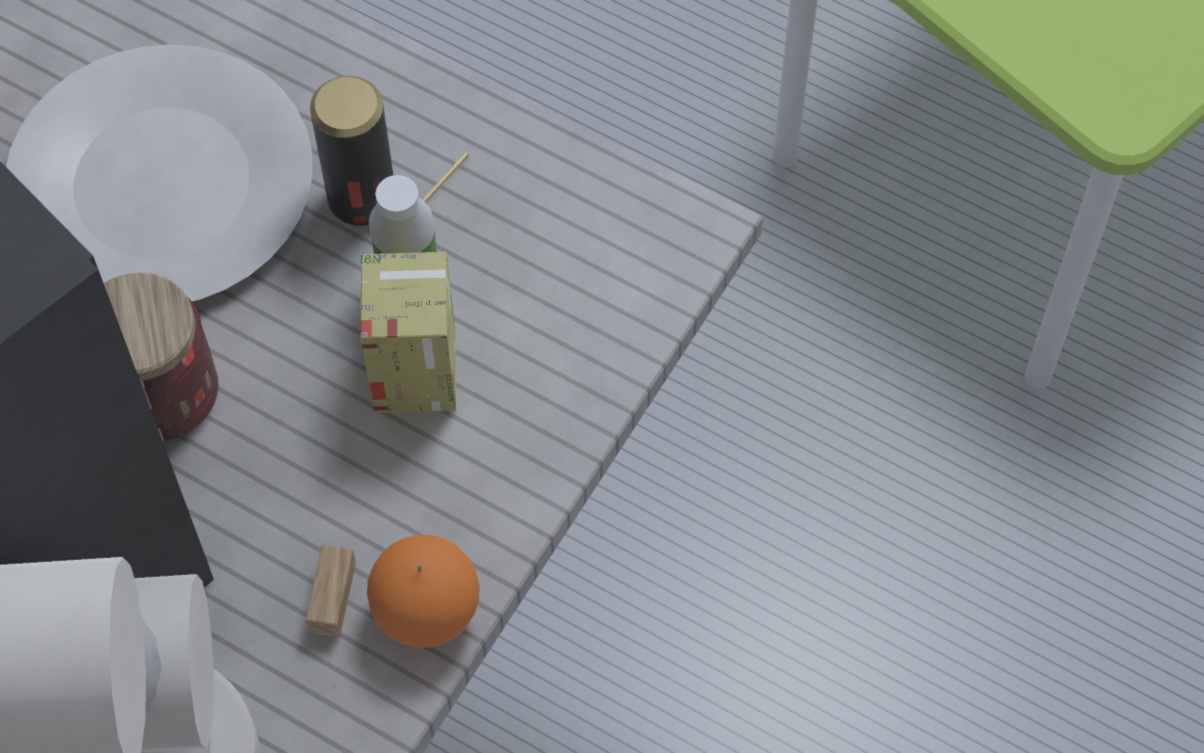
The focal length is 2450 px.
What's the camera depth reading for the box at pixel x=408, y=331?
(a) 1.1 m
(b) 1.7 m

b

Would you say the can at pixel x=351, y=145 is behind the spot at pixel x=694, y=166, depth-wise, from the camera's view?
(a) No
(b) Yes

a

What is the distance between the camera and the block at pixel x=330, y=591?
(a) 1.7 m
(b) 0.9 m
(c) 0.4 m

a

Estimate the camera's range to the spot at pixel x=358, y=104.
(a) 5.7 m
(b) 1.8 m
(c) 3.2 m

b

